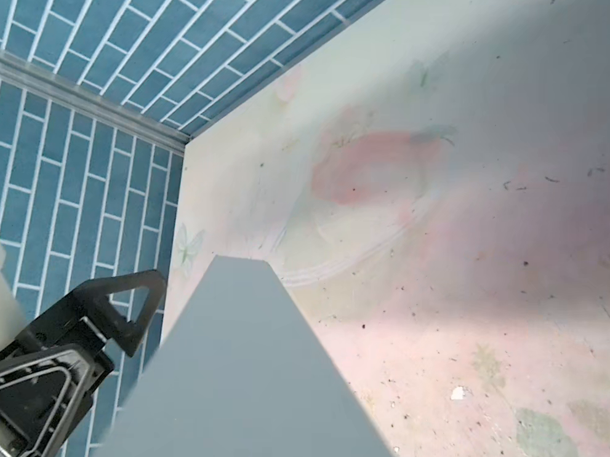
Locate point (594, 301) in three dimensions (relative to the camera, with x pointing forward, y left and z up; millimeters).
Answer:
(306, -189, -48)

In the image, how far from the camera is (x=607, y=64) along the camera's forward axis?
1.142 ft

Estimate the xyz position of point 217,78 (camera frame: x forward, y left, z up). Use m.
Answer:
(0.731, 0.152, 0.233)

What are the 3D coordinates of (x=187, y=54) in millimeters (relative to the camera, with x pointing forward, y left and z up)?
(681, 190, 254)

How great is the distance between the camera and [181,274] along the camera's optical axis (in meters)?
0.739

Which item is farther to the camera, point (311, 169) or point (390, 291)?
point (311, 169)

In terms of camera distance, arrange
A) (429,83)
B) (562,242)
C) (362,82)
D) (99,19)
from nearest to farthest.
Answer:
(562,242) → (429,83) → (362,82) → (99,19)

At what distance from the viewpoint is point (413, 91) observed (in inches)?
18.36

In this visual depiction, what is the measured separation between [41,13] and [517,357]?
28.29 inches

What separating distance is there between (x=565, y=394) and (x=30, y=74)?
0.848 m

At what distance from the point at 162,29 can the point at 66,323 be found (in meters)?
0.487

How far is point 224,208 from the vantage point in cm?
68.0

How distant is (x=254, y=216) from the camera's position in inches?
24.22

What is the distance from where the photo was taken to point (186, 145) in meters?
0.852

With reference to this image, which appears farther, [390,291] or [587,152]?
[390,291]

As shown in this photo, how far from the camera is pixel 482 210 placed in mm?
377

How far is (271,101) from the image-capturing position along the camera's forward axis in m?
0.657

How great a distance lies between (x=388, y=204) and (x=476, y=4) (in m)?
0.182

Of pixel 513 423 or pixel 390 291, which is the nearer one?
pixel 513 423

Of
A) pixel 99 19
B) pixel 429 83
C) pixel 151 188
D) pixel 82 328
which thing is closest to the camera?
pixel 82 328

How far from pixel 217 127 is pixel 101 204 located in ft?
0.866

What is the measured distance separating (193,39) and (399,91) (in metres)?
0.342

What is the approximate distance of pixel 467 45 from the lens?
17.20 inches
